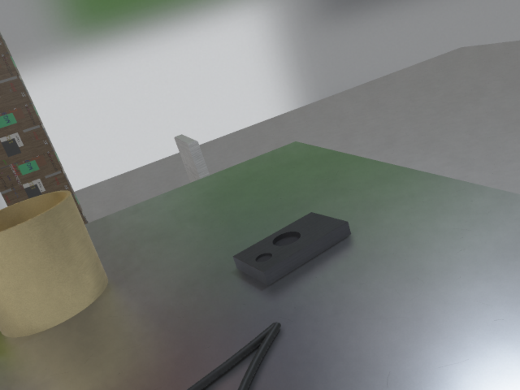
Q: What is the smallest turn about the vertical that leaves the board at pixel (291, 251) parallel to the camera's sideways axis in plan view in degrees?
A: 33
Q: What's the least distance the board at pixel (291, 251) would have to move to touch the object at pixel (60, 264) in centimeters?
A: 17.7
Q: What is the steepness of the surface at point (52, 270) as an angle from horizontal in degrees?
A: 89
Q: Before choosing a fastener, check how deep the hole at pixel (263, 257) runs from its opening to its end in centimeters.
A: 0.3
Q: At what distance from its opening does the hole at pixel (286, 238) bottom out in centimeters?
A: 0.6
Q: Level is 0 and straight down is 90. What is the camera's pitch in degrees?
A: 18
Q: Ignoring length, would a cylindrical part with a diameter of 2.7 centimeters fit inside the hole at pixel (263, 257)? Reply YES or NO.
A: NO.
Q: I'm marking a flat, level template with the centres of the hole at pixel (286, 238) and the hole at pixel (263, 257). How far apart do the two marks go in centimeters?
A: 4.1
